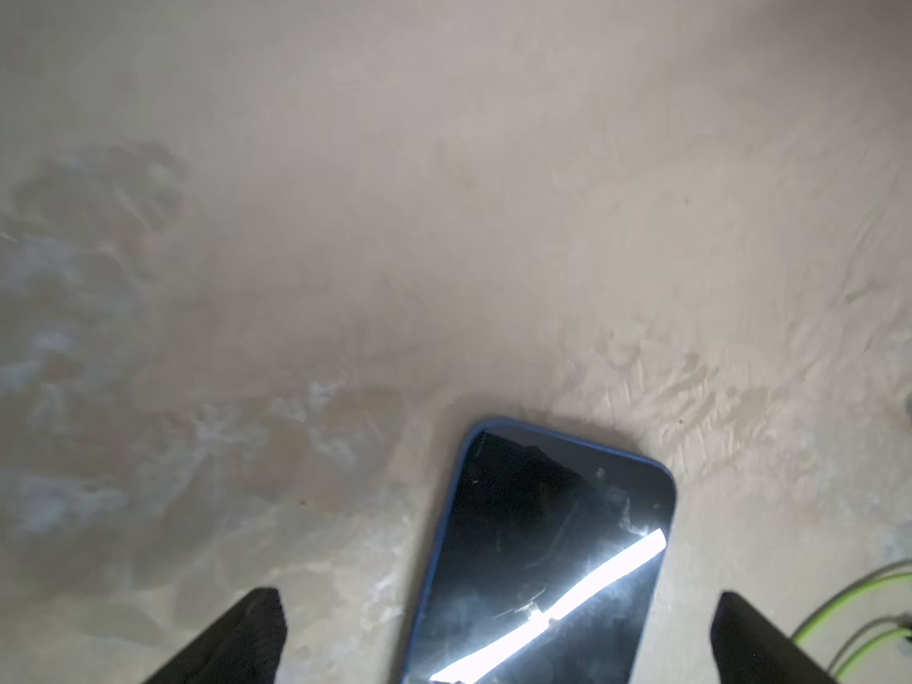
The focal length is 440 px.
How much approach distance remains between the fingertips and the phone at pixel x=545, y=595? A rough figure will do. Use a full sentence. The approach-axis offset between the TCP and the phone at pixel x=545, y=595 is 0.03 m.
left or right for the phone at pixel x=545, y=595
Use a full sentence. For alignment with the phone at pixel x=545, y=595, the direction of travel is right.
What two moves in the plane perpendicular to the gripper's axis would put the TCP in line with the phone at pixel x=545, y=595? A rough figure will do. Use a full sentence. The alignment correction needed for the phone at pixel x=545, y=595 in gripper coordinates is 0.01 m right and 0.03 m down.
